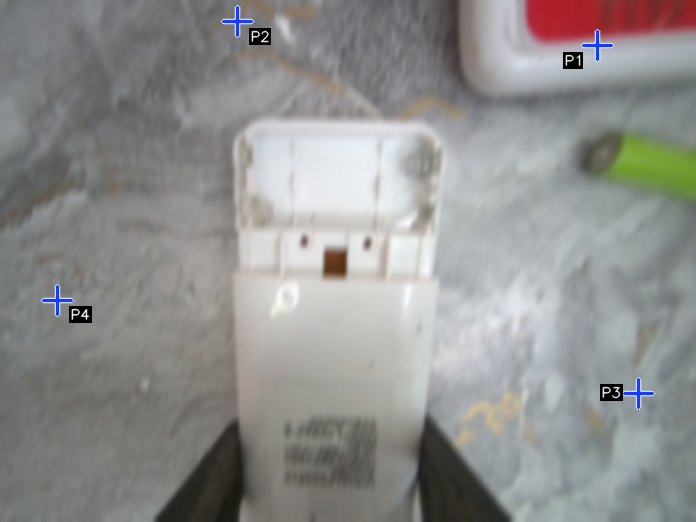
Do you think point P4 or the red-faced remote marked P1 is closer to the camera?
the red-faced remote marked P1
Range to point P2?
around 7.7 centimetres
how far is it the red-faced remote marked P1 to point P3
around 9.4 centimetres
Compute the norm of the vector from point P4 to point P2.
around 9.8 centimetres
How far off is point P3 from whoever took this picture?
around 9.6 centimetres
